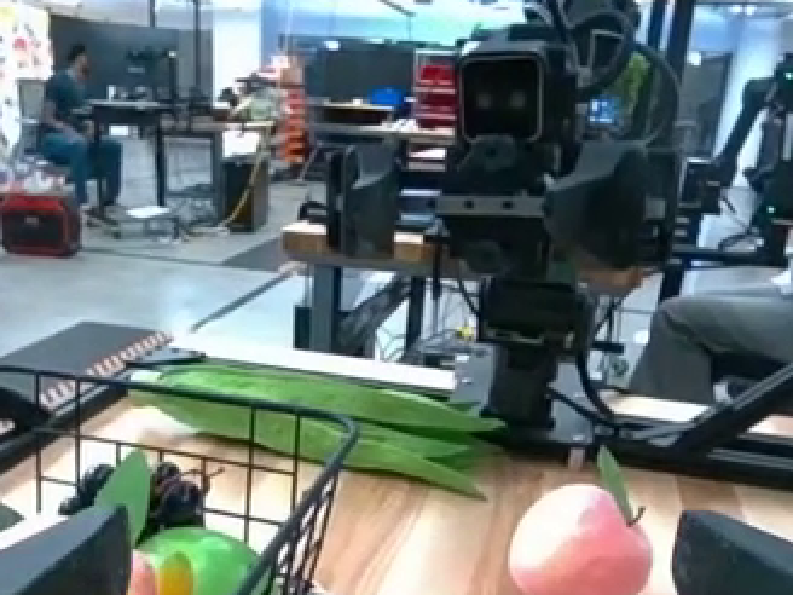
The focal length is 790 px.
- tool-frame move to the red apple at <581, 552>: Right: 120 mm; down: 170 mm; forward: 290 mm
